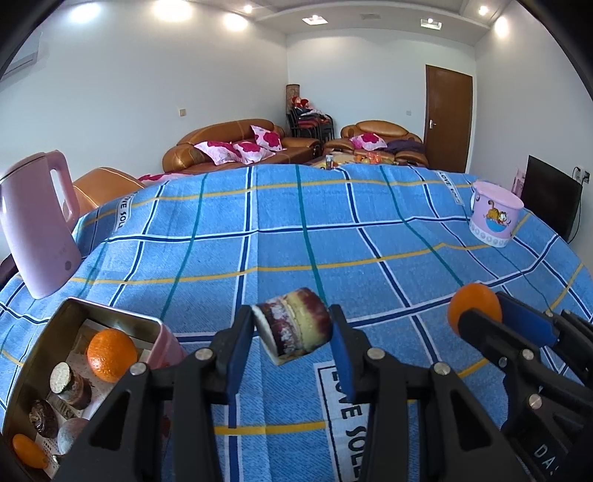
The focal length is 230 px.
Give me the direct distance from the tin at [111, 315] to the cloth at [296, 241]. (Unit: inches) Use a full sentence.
The 3D distance between the tin at [111, 315] and the cloth at [296, 241] comes to 8.8 in.

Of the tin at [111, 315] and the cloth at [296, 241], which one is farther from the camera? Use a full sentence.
Out of the cloth at [296, 241] and the tin at [111, 315], the one further from the camera is the cloth.

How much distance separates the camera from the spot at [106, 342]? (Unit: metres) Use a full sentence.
In this image, the depth of the spot at [106, 342] is roughly 0.121 m.

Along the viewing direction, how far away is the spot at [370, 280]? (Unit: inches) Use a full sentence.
The z-distance from the camera to the spot at [370, 280] is 8.8 in.

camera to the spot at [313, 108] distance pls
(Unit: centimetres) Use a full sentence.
From the lens, the spot at [313, 108] is about 346.7 cm away.

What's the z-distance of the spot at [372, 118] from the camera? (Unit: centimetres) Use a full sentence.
The estimated depth of the spot at [372, 118] from the camera is 329.1 cm.

